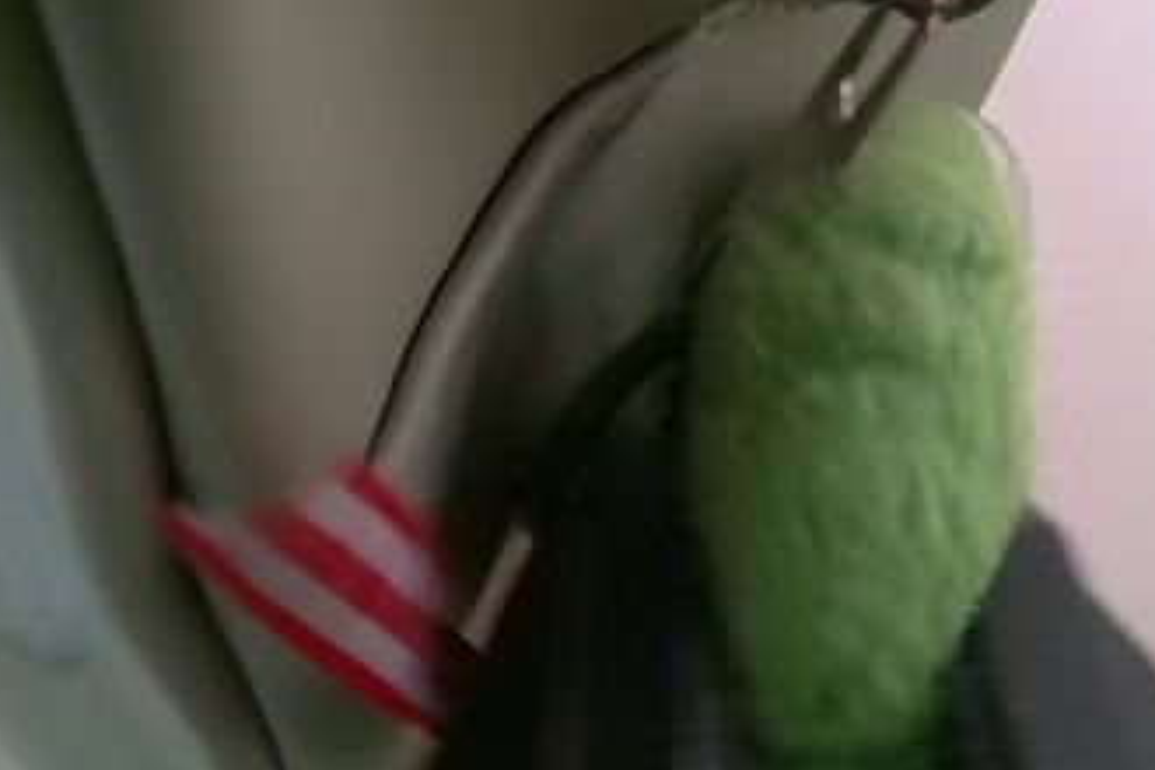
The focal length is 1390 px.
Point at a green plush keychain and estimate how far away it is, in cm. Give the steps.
Location: (859, 407)
Edges: (698, 521), (1016, 521)
Apparent span = 1016 - 698 = 318 px
Real span ≈ 1.6 cm
Distance = focal length · real span / apparent span = 1390 · 1.6 / 318 = 7.0 cm
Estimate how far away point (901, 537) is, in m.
0.07
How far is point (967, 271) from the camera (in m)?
0.07
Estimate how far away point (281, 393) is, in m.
0.06
